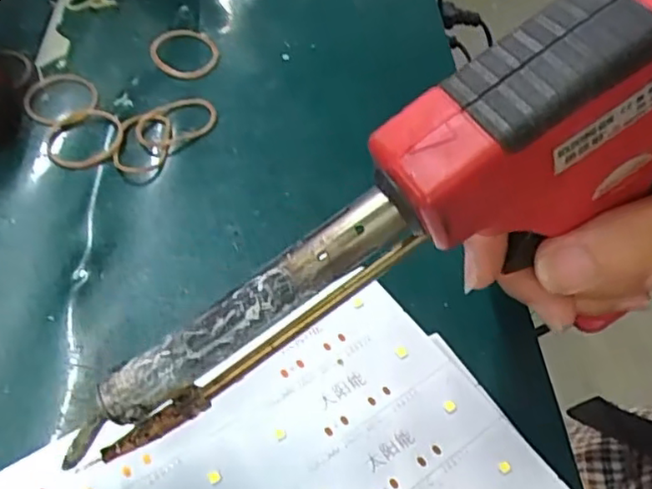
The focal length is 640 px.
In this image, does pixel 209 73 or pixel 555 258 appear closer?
pixel 555 258

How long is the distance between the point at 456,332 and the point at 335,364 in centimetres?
4.7

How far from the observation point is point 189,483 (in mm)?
179

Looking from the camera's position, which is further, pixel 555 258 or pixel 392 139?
pixel 555 258

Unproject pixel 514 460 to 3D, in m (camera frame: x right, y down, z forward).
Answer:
(0.056, 0.064, 0.191)

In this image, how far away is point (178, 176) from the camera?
26.2cm

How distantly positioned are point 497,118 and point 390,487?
0.108 m

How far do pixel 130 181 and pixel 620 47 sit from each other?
0.618 feet

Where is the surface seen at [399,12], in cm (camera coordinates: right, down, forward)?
(4.3, -13.6, 37.5)

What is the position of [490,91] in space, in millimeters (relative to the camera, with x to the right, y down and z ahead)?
(36, -34, 141)

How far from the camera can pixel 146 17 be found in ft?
1.088

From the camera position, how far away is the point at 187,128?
0.280 m

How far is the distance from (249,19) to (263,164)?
0.344 ft

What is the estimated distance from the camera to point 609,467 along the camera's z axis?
316mm

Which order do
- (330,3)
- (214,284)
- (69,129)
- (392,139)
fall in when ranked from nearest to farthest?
(392,139) < (214,284) < (69,129) < (330,3)

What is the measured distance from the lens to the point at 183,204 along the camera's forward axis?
252 mm

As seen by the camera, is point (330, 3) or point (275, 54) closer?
point (275, 54)

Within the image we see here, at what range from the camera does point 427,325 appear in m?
0.223

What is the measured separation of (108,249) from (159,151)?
0.175ft

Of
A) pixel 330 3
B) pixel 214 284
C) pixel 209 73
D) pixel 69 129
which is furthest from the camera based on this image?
pixel 330 3

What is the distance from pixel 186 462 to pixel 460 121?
0.393ft

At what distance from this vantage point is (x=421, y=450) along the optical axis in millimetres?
190

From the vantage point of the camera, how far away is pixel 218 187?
10.27 inches
